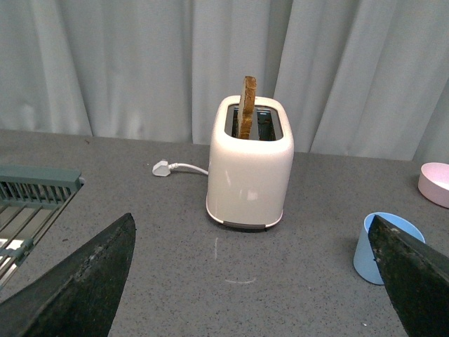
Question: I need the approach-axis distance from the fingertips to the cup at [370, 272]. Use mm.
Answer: 196 millimetres

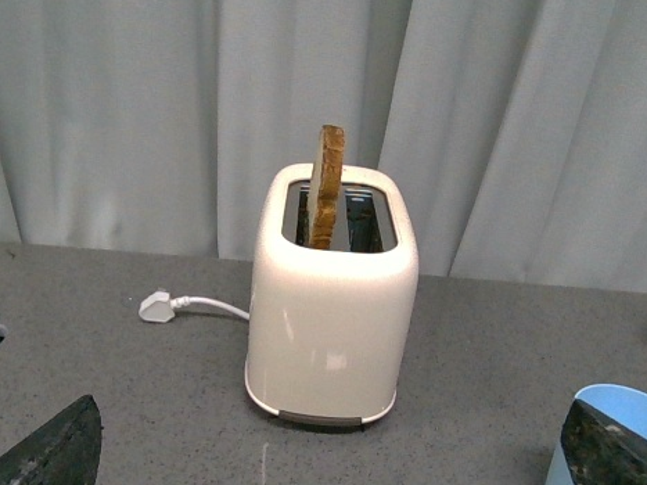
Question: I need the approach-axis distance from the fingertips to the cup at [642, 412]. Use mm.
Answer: 234 millimetres

